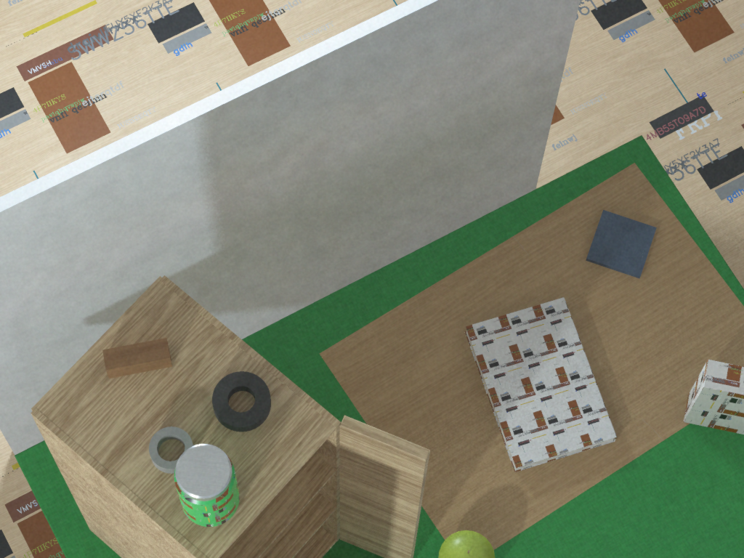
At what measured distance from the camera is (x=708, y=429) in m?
2.844

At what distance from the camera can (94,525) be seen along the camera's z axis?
2686 millimetres

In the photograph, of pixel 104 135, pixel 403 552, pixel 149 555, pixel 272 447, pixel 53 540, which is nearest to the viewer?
pixel 272 447

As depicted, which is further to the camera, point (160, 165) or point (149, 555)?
point (160, 165)

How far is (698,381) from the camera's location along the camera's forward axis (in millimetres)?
2763

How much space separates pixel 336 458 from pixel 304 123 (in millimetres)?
693

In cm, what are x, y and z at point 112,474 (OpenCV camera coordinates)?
(-30.0, 22.6, 221.7)

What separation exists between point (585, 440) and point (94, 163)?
2.673 ft

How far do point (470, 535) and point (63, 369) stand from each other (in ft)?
2.881

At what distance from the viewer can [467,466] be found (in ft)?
9.245

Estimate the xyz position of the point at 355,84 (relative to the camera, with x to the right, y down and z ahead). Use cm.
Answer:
(-2.4, -28.9, 285.9)

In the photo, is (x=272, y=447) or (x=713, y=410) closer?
(x=272, y=447)

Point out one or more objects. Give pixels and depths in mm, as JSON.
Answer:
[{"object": "book", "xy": [540, 384], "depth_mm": 2840}, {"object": "tile", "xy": [621, 244], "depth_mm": 2939}]

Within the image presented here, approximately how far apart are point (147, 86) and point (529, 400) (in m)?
1.305

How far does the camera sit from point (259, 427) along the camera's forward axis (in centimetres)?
224.0

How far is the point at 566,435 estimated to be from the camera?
9.226 ft

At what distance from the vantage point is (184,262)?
10.225 ft

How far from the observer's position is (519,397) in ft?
9.291
